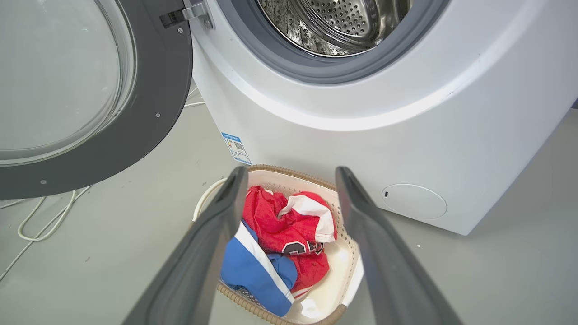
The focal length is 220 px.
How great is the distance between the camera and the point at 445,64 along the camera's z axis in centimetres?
26.3

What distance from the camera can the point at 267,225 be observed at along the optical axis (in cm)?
43.9

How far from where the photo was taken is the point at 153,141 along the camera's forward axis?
1.363ft

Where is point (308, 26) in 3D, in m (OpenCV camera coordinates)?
(0.063, -0.400, 0.659)

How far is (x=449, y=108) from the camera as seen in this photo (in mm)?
278

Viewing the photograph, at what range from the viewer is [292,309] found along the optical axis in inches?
16.06

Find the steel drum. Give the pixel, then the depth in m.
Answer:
(343, 22), 0.631 m

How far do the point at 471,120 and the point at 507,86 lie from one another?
0.173 feet

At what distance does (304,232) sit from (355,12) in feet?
1.941

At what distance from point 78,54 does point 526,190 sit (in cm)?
90.5

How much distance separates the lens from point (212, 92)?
506mm

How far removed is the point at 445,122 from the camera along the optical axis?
0.293 meters

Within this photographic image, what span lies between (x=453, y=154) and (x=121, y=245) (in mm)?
795

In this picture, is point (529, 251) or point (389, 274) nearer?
point (389, 274)

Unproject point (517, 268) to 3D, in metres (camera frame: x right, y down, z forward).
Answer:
(0.440, 0.208, 0.398)

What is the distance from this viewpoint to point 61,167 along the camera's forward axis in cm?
34.2

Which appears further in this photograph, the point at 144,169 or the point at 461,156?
the point at 144,169

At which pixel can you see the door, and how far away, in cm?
[154, 99], 37.8 cm
